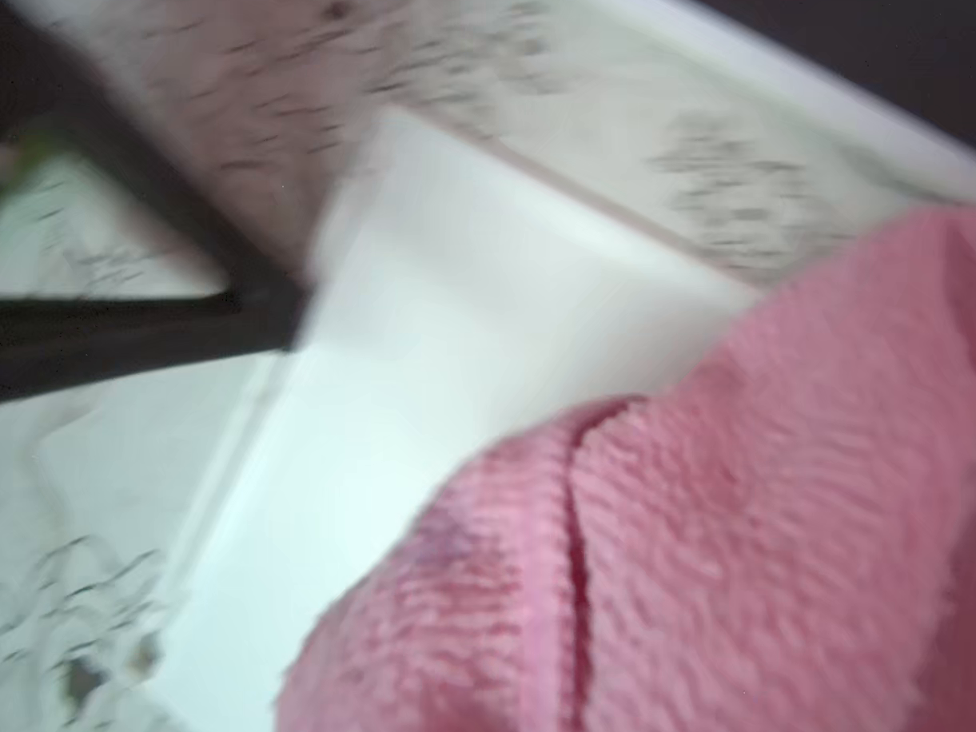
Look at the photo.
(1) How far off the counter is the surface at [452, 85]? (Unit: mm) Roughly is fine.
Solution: 0
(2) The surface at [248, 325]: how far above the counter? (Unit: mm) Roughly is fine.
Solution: 20
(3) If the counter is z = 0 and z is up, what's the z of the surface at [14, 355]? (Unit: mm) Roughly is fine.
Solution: 58
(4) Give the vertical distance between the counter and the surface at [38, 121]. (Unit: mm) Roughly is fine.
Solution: 65
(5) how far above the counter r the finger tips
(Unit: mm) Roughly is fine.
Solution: 24
